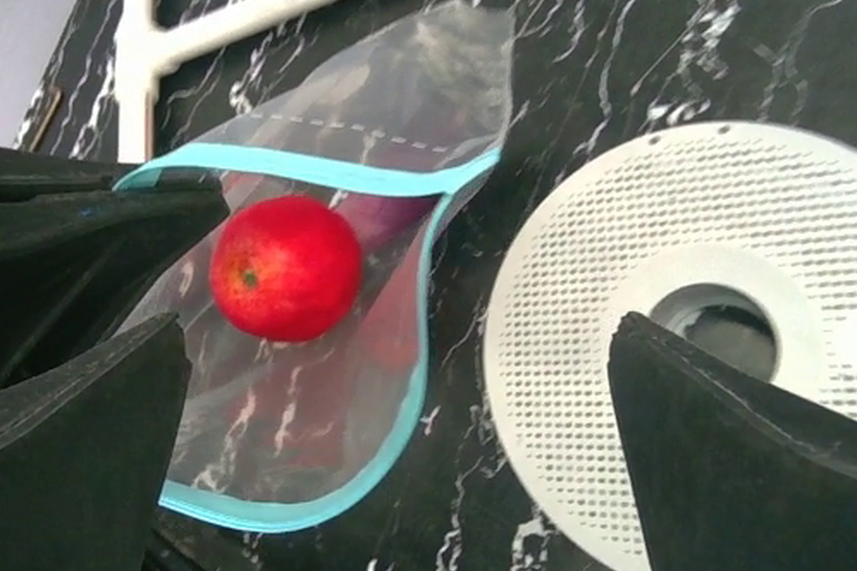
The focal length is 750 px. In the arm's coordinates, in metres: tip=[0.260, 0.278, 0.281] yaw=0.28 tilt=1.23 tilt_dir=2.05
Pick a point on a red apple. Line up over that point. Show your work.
Red apple: pixel (269, 238)
Spot straight below the gripper: (660, 408)
Offset right in the image ≈ -0.064 m
Offset up in the image ≈ 0.038 m
Image right, in the arm's axes = (cos(yaw), sin(yaw)) = (cos(0.28), sin(0.28)) = (0.961, 0.276)
Image up, in the arm's axes = (-sin(yaw), cos(yaw)) = (-0.276, 0.961)
Move = offset right × image right + offset up × image up = -0.064 × (0.961, 0.276) + 0.038 × (-0.276, 0.961) = (-0.072, 0.019) m
New position = tip + move = (0.260, 0.278) + (-0.072, 0.019) = (0.188, 0.297) m
Length of the move = √((-0.072)² + 0.019²) = 0.074 m
Lined up before moving (within 0.02 m)? 0.074 ≥ 0.02, so no
